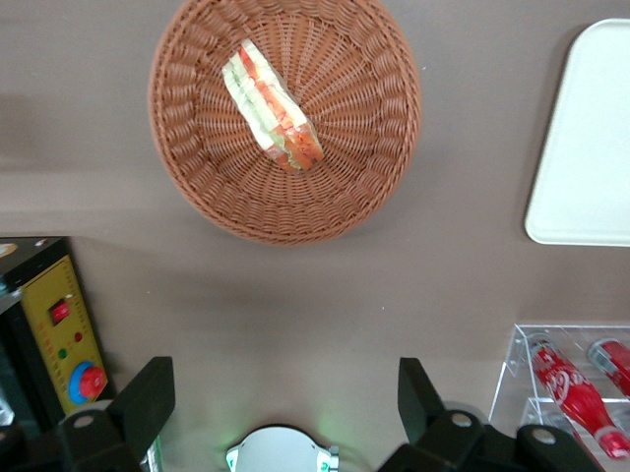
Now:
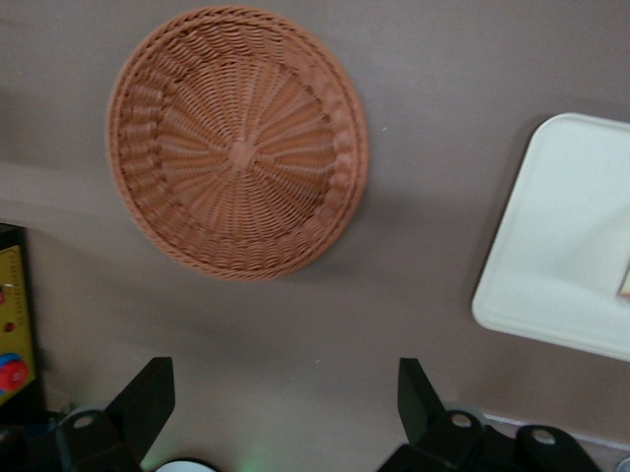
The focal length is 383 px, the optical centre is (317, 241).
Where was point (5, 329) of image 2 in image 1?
[75, 339]
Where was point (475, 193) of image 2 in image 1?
[519, 116]
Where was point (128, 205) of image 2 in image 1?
[184, 190]
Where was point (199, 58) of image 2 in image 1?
[229, 25]
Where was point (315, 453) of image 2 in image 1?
[390, 394]
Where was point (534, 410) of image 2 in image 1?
[588, 312]
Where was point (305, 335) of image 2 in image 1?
[369, 286]
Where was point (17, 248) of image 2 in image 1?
[67, 258]
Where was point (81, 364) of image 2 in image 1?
[149, 359]
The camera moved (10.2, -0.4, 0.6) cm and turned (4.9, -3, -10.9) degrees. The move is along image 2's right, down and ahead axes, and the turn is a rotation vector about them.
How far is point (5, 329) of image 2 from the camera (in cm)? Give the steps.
Same point in image 1: (75, 339)
Lens distortion: small
Corrected for the turn = (75, 339) rotated by (-4.9, 3, 10.9) degrees = (81, 325)
Disparity in x = 81 - 5 = 76 px
Pixels from centre = 81 - 317 = -236 px
Depth = (focal length * move right - pixels from centre * move ahead) / disparity = (383 * 10.2 - (-236) * 0.6) / 76 = (3906.6 - (-141.6)) / 76 = 4048.2 / 76 = 53.3 cm
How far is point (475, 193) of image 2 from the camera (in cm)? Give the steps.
Same point in image 1: (519, 116)
Lens distortion: small
Corrected for the turn = (519, 116) rotated by (-4.9, 3, 10.9) degrees = (558, 190)
Disparity in x = 558 - 475 = 83 px
Pixels from centre = 558 - 317 = 241 px
Depth = (focal length * move right - pixels from centre * move ahead) / disparity = (383 * 10.2 - 241 * 0.6) / 83 = (3906.6 - 144.6) / 83 = 3762 / 83 = 45.3 cm
